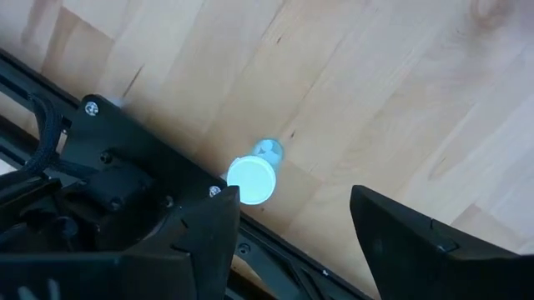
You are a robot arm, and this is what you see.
Sideways adjustment for the white-capped bottle near [249, 180]?
a. right 0.02 metres
b. left 0.02 metres
=> b
Suppose you drive the end effector forward by 0.05 metres. Would you still come up short of the white-capped bottle near [249, 180]?
a. Yes
b. No
=> b
